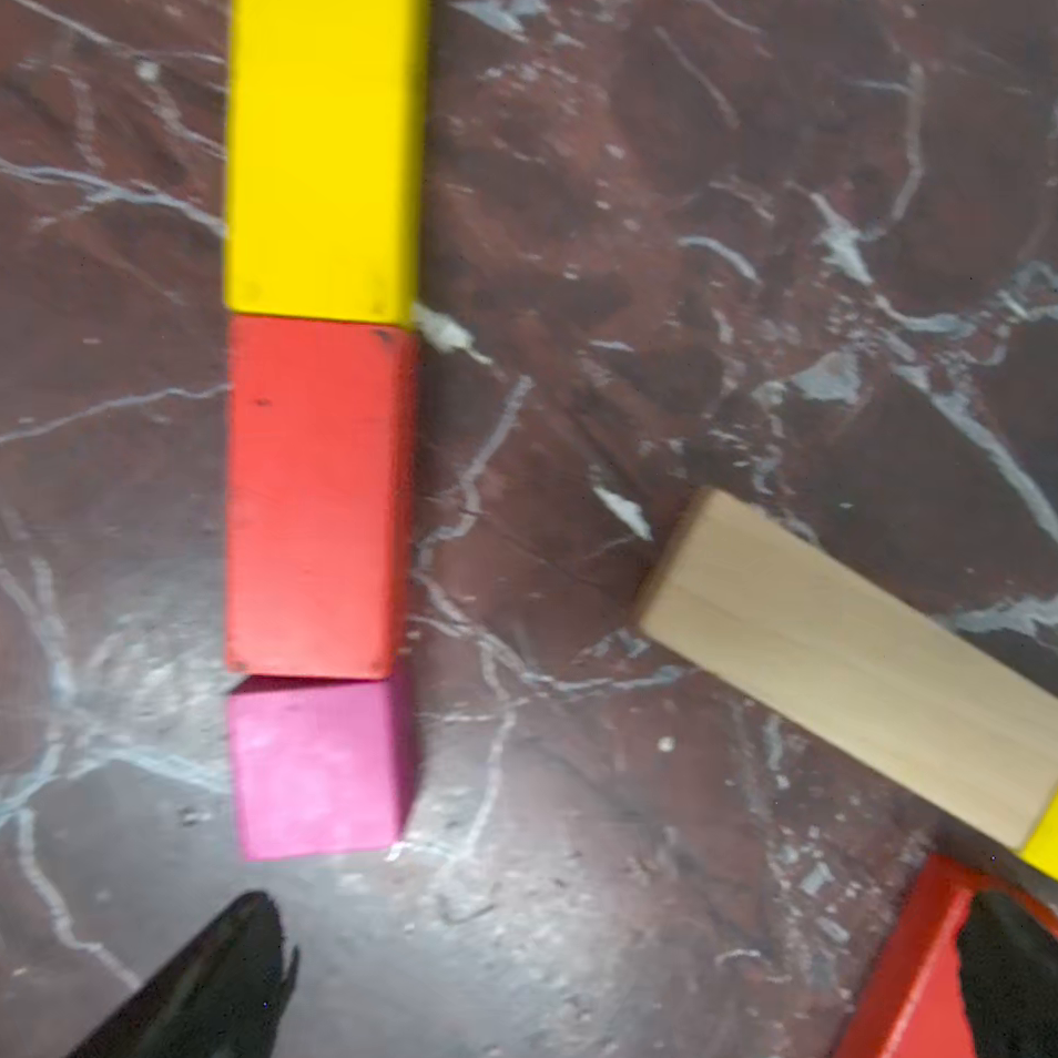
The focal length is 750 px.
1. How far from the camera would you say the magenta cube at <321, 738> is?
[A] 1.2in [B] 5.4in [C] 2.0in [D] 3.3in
B
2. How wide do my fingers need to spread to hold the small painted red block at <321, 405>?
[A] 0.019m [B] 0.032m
B
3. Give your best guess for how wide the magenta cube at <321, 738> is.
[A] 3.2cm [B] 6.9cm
A
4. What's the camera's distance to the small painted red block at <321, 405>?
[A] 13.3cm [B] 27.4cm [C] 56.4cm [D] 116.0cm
A
